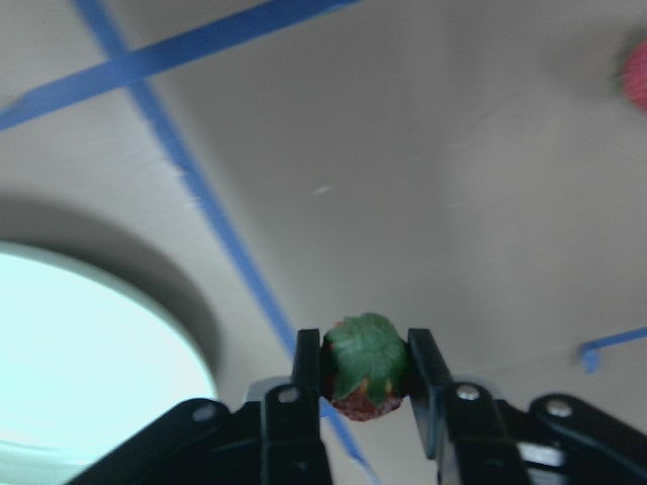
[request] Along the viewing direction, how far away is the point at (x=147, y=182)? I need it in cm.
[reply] 20.0
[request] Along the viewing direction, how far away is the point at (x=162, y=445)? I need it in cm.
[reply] 9.3
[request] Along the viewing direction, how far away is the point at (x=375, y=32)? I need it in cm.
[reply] 17.0
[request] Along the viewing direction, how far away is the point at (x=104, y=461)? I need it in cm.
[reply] 8.9
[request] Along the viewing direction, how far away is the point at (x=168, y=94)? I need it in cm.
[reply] 17.8
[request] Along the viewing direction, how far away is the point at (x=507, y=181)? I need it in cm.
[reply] 21.3
